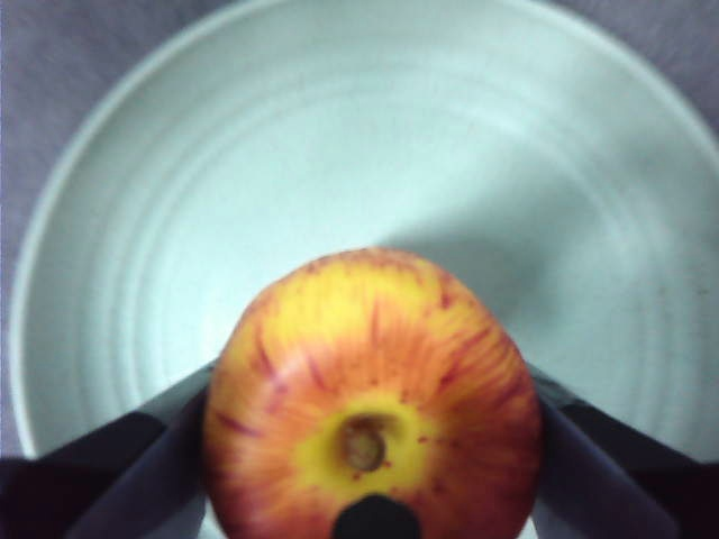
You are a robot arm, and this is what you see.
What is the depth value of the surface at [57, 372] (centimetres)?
14.2 centimeters
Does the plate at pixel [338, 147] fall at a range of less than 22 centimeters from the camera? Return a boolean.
True
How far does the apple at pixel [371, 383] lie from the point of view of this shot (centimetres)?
8.3 centimeters
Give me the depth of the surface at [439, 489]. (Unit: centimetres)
8.5 centimeters
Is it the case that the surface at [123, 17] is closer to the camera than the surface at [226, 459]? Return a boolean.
False
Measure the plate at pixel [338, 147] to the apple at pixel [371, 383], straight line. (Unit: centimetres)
8.8 centimeters
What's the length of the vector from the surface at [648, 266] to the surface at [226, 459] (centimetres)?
12.2 centimeters
